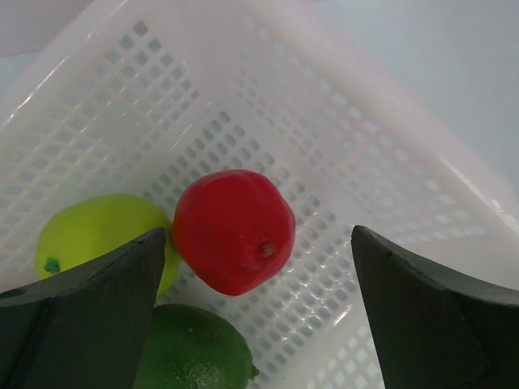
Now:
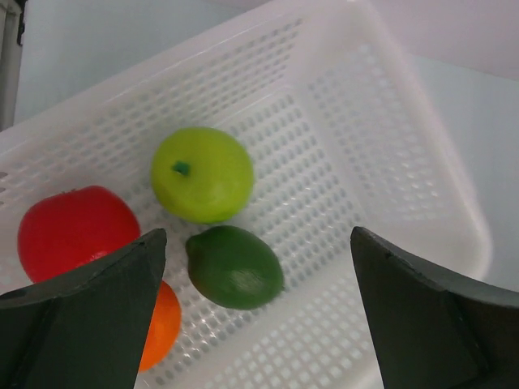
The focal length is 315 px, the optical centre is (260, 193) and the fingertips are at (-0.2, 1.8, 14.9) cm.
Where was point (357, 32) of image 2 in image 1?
[220, 10]
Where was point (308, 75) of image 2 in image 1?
[227, 81]
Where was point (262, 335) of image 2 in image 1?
out of view
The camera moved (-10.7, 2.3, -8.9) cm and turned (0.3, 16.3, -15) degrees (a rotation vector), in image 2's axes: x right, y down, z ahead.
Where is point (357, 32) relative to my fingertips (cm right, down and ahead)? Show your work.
Same point in image 1: (220, 10)
Lens distortion: small
Corrected for the turn = (220, 10) rotated by (-0.3, -16.3, 15) degrees = (178, -15)
Disparity in x = 178 - 357 = -179 px
Pixels from centre = 178 - 260 = -82 px
Depth = (focal length * move right - pixels from centre * move ahead) / disparity = (315 * (-10.7) - (-82) * (-8.9)) / (-179) = (-3370.5 - 729.8) / (-179) = -4100.3 / (-179) = 22.9 cm
Right of the camera = (x - centre x) * depth / focal length = (357 - 260) * 22.9 / 315 = 7.1 cm
Down from the camera = (y - centre y) * depth / focal length = (32 - 193) * 22.9 / 315 = -11.7 cm
From the fingertips = (right, down, depth) - fingertips = (7.1, -11.7, 22.9) - (-0.2, 1.8, 14.9) = (7.3, -13.5, 8.0) cm
Between the fingers? no
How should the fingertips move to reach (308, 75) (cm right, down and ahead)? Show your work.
Same point in image 1: (227, 81)
Lens distortion: small
Corrected for the turn = (227, 81) rotated by (-0.3, -16.3, 15) degrees = (165, 59)
Disparity in x = 165 - 308 = -143 px
Pixels from centre = 165 - 260 = -95 px
Depth = (focal length * move right - pixels from centre * move ahead) / disparity = (315 * (-10.7) - (-95) * (-8.9)) / (-143) = (-3370.5 - 845.5) / (-143) = -4216 / (-143) = 29.5 cm
Right of the camera = (x - centre x) * depth / focal length = (308 - 260) * 29.5 / 315 = 4.5 cm
Down from the camera = (y - centre y) * depth / focal length = (75 - 193) * 29.5 / 315 = -11.1 cm
From the fingertips = (right, down, depth) - fingertips = (4.5, -11.1, 29.5) - (-0.2, 1.8, 14.9) = (4.7, -12.9, 14.6) cm
Between the fingers? no
